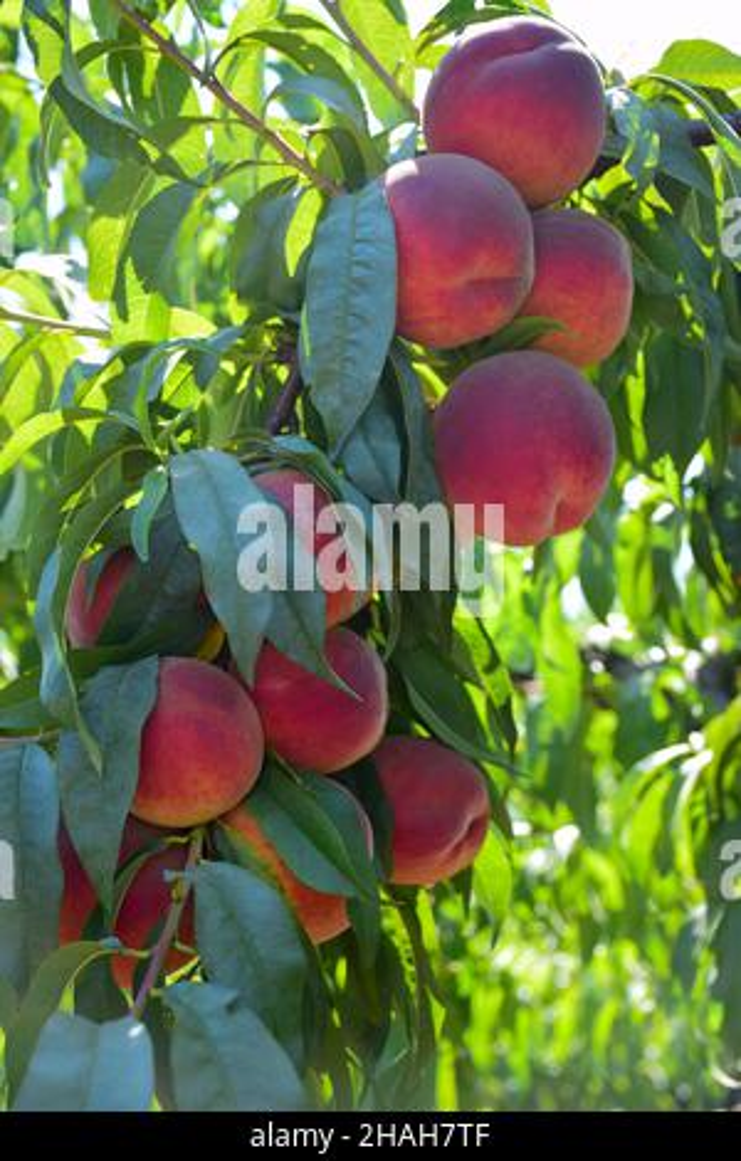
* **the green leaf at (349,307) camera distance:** 42 inches.
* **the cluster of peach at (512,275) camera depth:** 44 inches.
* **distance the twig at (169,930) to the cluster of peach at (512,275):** 12 inches.
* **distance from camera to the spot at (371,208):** 43 inches.
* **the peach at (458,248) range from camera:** 43 inches.
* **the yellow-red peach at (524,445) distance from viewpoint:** 44 inches.
